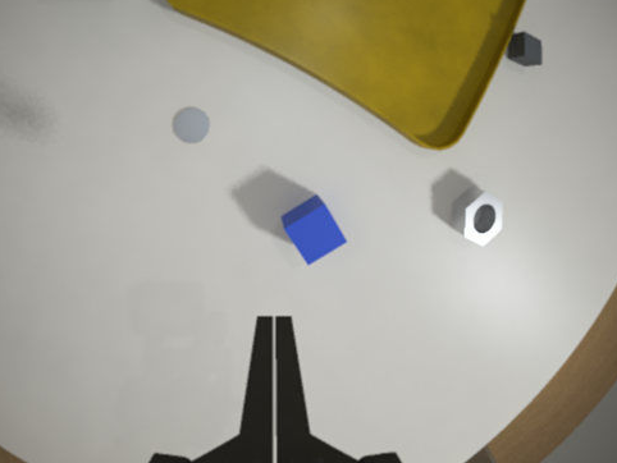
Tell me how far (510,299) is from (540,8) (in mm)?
294

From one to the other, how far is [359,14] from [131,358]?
33.9 centimetres

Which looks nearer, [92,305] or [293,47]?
[293,47]

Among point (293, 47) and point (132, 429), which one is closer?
point (293, 47)

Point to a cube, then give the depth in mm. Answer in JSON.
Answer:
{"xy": [312, 229], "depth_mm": 199}

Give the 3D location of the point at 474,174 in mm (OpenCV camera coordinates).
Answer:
(136, -47, 236)

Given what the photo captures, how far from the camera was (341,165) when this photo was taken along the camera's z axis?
0.219 meters

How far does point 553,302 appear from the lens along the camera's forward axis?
303 mm

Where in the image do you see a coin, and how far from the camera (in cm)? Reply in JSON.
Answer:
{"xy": [192, 125], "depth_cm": 19.4}

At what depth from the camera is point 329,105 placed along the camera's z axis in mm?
205

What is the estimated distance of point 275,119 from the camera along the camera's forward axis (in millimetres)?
203

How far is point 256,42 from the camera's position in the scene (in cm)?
17.4

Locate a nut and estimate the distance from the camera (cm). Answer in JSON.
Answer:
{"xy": [487, 216], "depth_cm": 24.0}

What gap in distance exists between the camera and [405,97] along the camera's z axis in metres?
0.207

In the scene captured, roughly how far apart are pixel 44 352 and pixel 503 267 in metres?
0.473

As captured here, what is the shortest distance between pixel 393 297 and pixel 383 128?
13.7 centimetres

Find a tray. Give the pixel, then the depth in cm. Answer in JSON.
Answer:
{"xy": [365, 18], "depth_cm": 18.5}

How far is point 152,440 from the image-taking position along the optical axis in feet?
0.940

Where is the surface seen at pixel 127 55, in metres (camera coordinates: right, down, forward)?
(-0.120, -0.124, 0.171)

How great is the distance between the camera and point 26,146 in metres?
0.174

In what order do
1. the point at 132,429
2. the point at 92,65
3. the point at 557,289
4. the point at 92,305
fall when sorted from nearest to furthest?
the point at 92,65
the point at 92,305
the point at 132,429
the point at 557,289
